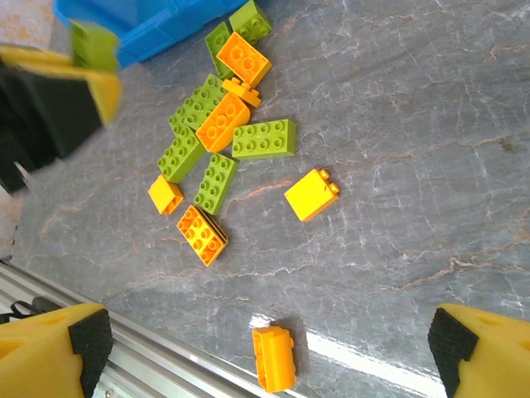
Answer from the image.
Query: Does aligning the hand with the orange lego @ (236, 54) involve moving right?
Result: no
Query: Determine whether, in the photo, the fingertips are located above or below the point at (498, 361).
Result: above
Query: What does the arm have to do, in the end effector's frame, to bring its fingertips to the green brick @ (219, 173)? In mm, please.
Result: 53 millimetres to the left, then 60 millimetres down, then 260 millimetres forward
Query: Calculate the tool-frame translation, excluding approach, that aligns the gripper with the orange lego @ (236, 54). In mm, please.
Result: 34 millimetres to the left, then 58 millimetres up
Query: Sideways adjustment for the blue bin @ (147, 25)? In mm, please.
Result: 141 millimetres to the left
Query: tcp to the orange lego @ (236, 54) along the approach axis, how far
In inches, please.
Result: 11.7 inches
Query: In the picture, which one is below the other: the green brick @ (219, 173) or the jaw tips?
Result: the jaw tips
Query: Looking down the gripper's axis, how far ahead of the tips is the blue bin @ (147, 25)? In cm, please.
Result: 35.6 centimetres
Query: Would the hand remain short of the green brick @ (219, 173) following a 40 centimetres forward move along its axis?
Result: no
